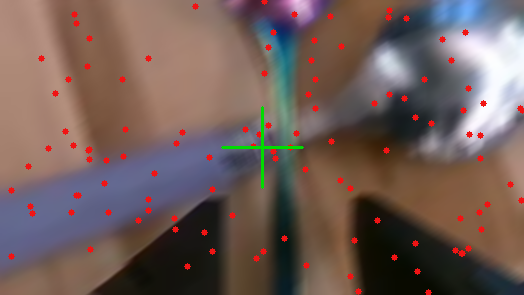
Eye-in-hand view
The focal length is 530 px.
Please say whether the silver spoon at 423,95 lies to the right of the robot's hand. yes
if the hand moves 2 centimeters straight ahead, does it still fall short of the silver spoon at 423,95 no
